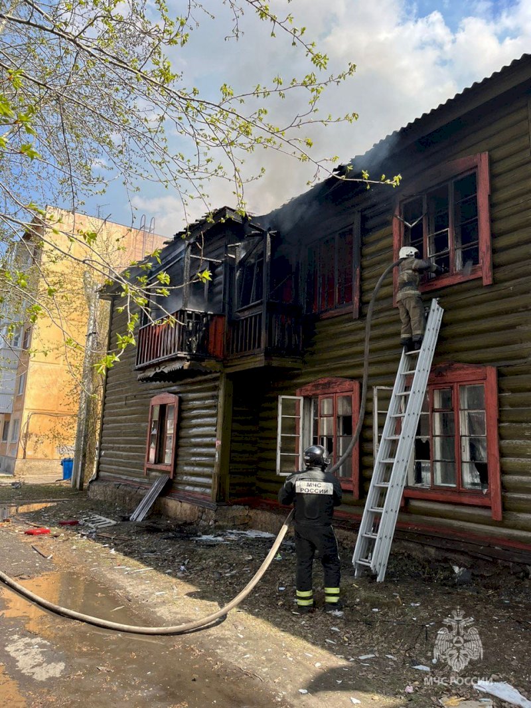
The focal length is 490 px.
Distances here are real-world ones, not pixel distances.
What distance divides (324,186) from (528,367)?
4948mm

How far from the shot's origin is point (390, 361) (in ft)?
26.0

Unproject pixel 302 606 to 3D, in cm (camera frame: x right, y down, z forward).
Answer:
(40, 271, 526)

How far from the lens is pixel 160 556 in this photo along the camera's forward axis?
26.3 ft

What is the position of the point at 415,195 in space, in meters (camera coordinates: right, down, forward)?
(2.43, -2.57, 7.95)

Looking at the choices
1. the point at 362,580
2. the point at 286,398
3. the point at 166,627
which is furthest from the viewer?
the point at 286,398

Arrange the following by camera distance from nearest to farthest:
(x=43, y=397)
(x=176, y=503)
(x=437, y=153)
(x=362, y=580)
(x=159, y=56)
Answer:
(x=159, y=56), (x=362, y=580), (x=437, y=153), (x=176, y=503), (x=43, y=397)

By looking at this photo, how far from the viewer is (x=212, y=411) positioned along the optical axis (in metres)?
11.4

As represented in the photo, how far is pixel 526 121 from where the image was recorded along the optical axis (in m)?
6.52

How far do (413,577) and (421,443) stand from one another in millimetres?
1874

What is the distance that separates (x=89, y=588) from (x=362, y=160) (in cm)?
781

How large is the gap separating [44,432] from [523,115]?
78.7 feet

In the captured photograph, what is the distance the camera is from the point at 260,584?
627cm

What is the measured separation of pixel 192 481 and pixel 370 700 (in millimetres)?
8660

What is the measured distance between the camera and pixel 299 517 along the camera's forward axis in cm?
552

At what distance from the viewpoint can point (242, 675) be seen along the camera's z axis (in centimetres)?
385

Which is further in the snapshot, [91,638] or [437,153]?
[437,153]

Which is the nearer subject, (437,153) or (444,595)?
(444,595)

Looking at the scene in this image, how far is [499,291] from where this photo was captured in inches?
258

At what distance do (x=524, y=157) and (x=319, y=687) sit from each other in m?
6.55

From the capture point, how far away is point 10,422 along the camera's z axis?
26172mm

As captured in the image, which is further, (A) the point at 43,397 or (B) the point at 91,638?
(A) the point at 43,397

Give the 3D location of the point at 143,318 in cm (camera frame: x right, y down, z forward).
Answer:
(-378, -110, 1512)
